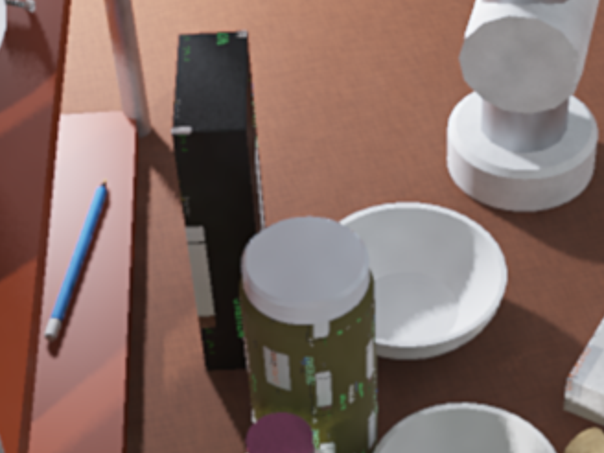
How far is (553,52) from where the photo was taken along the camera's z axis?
84.9 cm

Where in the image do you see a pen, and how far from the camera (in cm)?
(76,262), 88.9 cm

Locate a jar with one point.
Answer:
(313, 334)

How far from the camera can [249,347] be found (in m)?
0.728

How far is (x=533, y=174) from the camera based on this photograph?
0.911 meters

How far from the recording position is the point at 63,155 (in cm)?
96.9

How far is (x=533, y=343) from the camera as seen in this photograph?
0.859 metres

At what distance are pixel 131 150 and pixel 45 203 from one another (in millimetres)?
364

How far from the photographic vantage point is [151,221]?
3.101ft

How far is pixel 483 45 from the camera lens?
2.819ft

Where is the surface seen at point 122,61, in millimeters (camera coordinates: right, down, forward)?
(-115, -106, 959)

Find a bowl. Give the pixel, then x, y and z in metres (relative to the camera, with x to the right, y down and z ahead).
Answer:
(428, 277), at (0.075, 0.030, 0.894)

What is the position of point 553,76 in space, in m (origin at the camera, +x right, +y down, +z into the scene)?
(0.144, -0.086, 0.861)

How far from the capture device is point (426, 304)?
87.8cm
